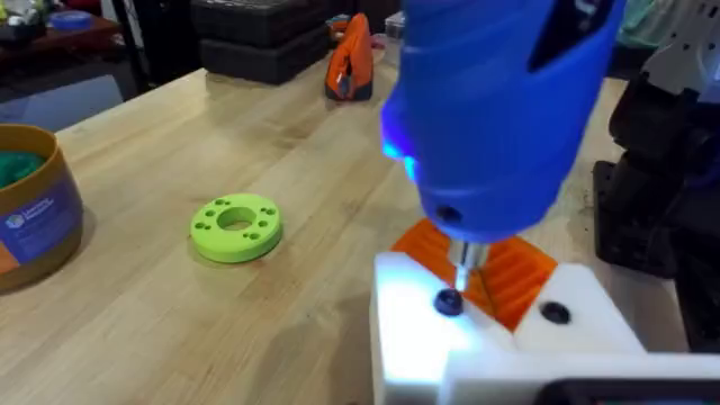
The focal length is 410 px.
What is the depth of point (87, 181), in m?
0.483
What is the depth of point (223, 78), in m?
0.758
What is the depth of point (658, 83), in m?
0.366
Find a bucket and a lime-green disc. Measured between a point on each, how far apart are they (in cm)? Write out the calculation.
Bucket: at (41, 203), depth ≈ 33.3 cm
Lime-green disc: at (236, 226), depth ≈ 42.5 cm
Difference in the image plane ≈ 13.5 cm
Depth difference = 42.5 - 33.3 = 9.2 cm
Total distance = √(difference in the image plane² + depth difference²) = √(13.5² + 9.2²) = 16.3 cm
